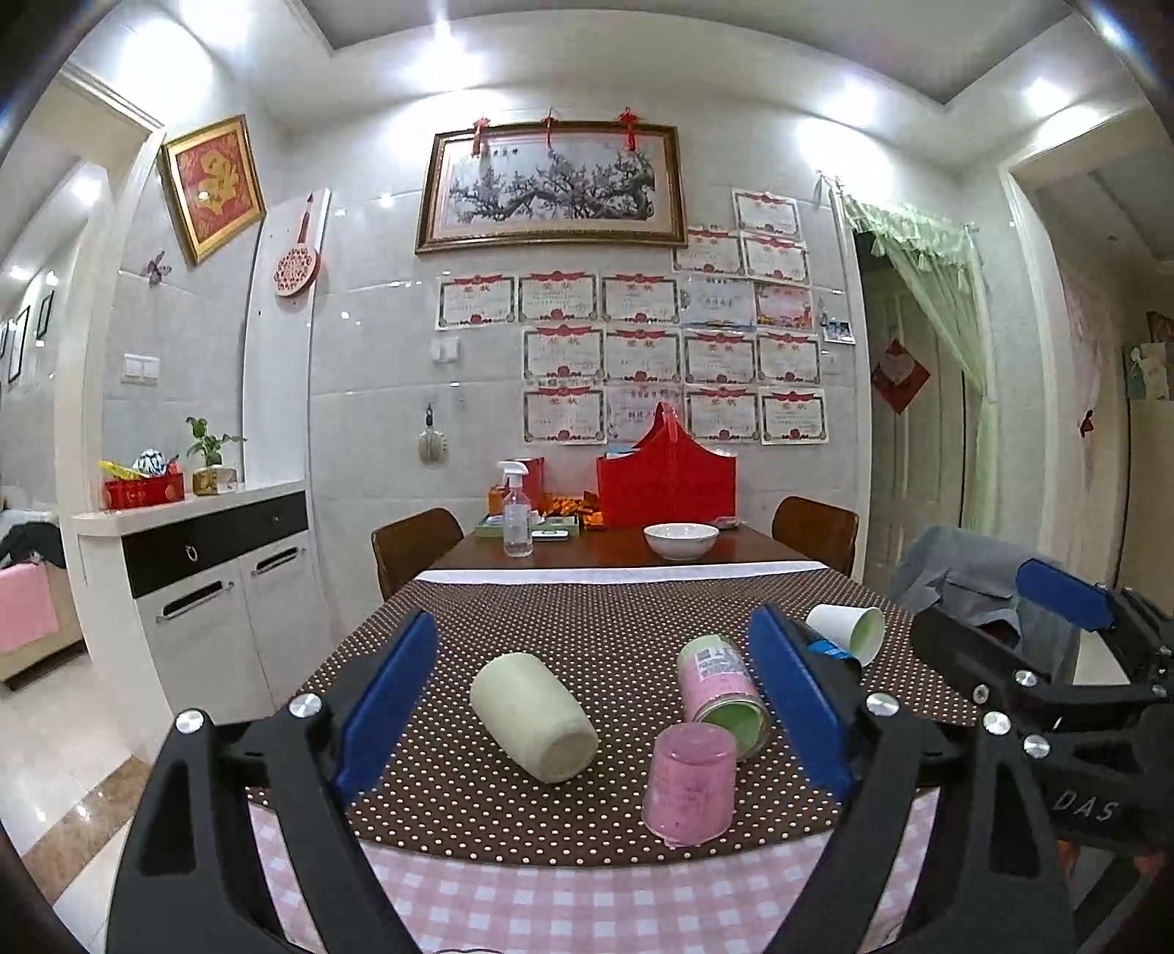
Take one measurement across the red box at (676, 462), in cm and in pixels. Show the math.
True size ≈ 42.2 cm
Edge pixels: (596, 468), (736, 459)
Size in the image = √((736 − 596)² + (468 − 459)²) = 140 px
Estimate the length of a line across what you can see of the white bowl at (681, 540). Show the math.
True size ≈ 14.9 cm
Edge pixels: (646, 542), (715, 542)
Size in the image = 715 − 646 = 69 px
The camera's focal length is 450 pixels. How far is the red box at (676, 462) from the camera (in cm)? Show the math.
Distance from the camera = focal length × true size / size in the image = 450 × 42.2 / 140 = 135.6 cm
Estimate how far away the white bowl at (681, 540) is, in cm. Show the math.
Distance from the camera = focal length × true size / size in the image = 450 × 14.9 / 69 = 97.2 cm
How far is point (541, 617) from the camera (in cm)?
65.5
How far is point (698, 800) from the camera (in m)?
0.23
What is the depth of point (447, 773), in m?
0.30
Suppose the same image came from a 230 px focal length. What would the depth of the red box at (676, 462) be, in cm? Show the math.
Distance from the camera = focal length × true size / size in the image = 230 × 42.2 / 140 = 69.3 cm
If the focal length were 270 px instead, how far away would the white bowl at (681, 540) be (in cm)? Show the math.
Distance from the camera = focal length × true size / size in the image = 270 × 14.9 / 69 = 58.3 cm
